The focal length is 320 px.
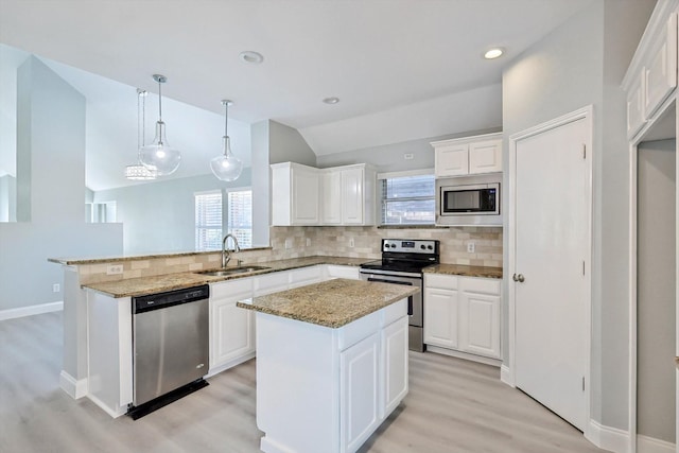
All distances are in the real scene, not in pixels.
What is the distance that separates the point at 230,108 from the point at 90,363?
115 inches

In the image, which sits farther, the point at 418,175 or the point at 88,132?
the point at 88,132

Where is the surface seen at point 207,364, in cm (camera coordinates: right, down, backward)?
(-118, 123, -284)

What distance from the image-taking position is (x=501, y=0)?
2000mm

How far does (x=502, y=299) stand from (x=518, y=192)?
1016 mm

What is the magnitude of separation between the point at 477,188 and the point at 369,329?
220cm

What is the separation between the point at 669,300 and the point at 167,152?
3962 mm

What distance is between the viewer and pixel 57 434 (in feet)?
6.97

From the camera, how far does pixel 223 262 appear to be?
3.64m

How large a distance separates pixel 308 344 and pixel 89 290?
1.94 metres

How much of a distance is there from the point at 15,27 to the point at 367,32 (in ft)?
7.97

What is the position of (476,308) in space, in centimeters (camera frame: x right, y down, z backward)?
(138, 82, -319)

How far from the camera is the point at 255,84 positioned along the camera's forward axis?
10.4ft

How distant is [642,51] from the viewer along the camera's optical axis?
1.50 metres

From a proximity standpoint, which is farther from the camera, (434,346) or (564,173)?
(434,346)

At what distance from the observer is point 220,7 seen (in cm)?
204

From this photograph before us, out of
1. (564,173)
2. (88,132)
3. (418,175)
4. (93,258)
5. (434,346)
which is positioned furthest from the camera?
(88,132)

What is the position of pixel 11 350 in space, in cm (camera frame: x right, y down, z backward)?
(-361, 136, -349)

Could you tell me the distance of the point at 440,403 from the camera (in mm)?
2488

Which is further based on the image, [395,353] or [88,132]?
[88,132]

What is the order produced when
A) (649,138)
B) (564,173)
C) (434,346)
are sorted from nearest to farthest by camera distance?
(649,138) → (564,173) → (434,346)

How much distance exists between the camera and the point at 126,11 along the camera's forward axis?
2.05 m

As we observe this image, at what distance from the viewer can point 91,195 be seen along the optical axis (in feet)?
35.3
